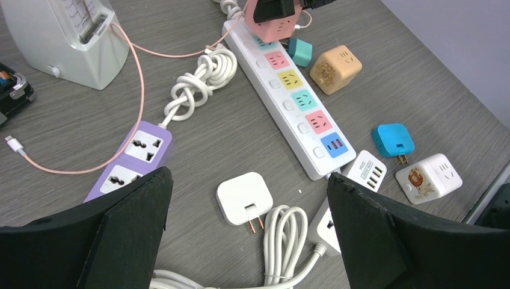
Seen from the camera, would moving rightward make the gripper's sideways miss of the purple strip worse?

Yes

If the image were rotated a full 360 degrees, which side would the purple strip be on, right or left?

Left

